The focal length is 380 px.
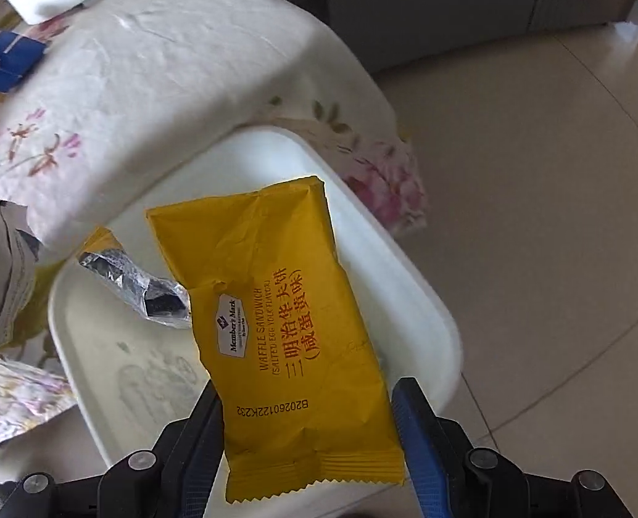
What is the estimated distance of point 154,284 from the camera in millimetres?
129

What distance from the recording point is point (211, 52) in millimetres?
221

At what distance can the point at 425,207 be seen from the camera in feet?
1.350

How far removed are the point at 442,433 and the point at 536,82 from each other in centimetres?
70.2

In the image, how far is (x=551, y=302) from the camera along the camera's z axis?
433 mm

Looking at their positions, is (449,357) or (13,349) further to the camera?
(13,349)

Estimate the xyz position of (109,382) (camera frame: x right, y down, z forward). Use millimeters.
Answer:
(-154, 87, 237)

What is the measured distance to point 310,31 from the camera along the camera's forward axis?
0.711ft

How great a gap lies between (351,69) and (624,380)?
1.705 feet

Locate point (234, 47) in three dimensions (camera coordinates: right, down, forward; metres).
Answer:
(-0.055, -0.142, 0.220)

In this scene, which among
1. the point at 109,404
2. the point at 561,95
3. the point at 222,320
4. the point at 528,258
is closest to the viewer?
the point at 222,320

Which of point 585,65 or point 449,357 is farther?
point 585,65

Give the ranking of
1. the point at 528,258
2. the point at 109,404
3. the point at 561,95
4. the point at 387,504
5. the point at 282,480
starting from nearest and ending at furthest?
the point at 282,480
the point at 109,404
the point at 387,504
the point at 528,258
the point at 561,95

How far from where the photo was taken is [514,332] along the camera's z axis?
42.7cm

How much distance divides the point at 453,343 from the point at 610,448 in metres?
0.425

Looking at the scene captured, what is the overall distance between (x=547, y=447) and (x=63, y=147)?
585mm

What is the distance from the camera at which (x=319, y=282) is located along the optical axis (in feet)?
0.419

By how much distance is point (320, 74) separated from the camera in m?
0.227

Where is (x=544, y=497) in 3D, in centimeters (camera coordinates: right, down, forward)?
(5.0, 5.1, 6.0)

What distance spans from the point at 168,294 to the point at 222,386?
0.138 feet

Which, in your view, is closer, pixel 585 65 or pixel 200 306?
pixel 200 306

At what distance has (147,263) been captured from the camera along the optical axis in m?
0.287

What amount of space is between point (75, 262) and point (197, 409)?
20.2 centimetres
